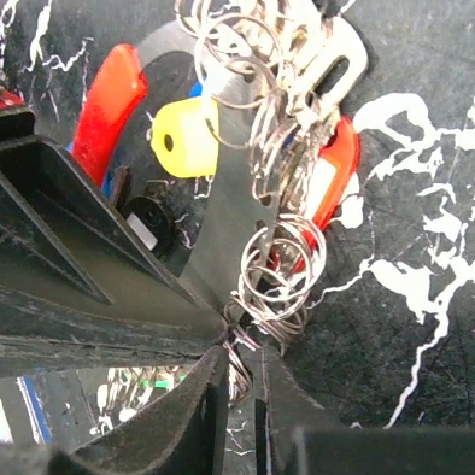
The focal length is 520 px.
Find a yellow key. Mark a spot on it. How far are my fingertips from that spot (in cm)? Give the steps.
Where the fingertips would meet: pixel (238, 356), depth ≈ 14.9 cm
Yellow key: pixel (185, 145), depth ≈ 15.9 cm
Forward = object depth - fingertip depth = 15.9 - 14.9 = 1.0 cm
Right of the fingertips ≈ -1.7 cm
Down from the fingertips ≈ -6.3 cm
Straight-line distance = √(forward² + right² + down²) = √(1.0² + (-1.7)² + (-6.3)²) = 6.6 cm
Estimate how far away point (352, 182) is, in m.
0.133
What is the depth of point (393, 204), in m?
0.126
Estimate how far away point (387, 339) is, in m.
0.132
